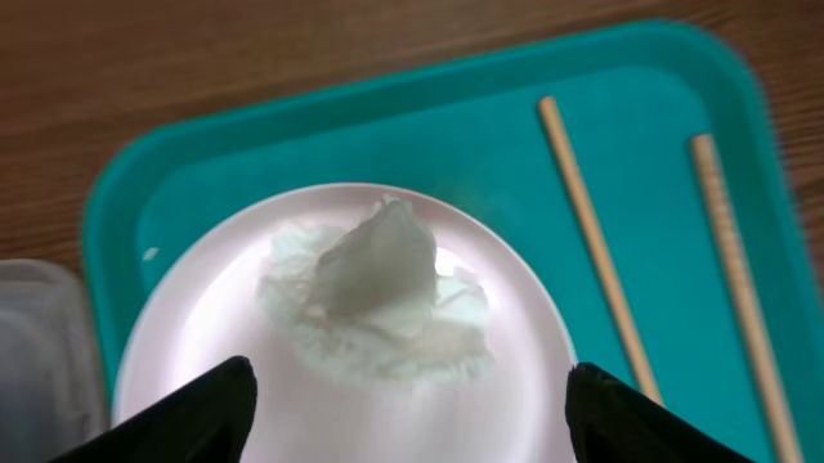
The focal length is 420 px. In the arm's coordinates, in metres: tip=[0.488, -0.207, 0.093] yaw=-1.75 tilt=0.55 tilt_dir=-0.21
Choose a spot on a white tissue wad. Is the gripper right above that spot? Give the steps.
White tissue wad: at (384, 341)
Spot straight below the gripper: (406, 330)
Gap right in the image ≈ -0.009 m
Gap up in the image ≈ -0.005 m
Image right, in the arm's axes = (cos(yaw), sin(yaw)) = (cos(-1.75), sin(-1.75)) = (-0.178, -0.984)
Image up, in the arm's axes = (-sin(yaw), cos(yaw)) = (0.984, -0.178)
Move = gap right × image right + gap up × image up = -0.009 × (-0.178, -0.984) + (-0.005) × (0.984, -0.178) = (-0.003, 0.010) m
Goal = tip + move = (0.488, -0.207) + (-0.003, 0.010) = (0.485, -0.197) m
Length of the move = √((-0.003)² + 0.010²) = 0.010 m
Lined up (within 0.02 m)? 0.010 < 0.02, so yes
